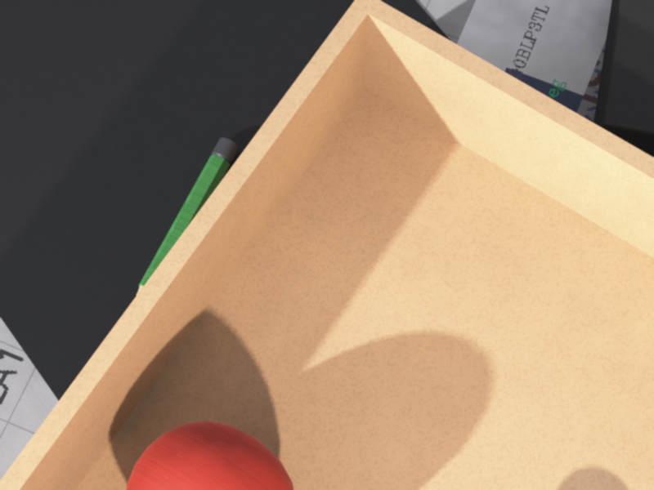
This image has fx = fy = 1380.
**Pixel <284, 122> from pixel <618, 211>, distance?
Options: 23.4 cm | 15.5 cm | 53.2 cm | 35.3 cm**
15.5 cm

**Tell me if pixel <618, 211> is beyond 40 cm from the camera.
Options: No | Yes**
Yes

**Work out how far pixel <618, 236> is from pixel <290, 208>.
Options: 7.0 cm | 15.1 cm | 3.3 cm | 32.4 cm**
15.1 cm

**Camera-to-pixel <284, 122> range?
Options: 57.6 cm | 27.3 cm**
57.6 cm

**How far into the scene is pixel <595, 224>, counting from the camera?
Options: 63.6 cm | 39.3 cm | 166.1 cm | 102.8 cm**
63.6 cm

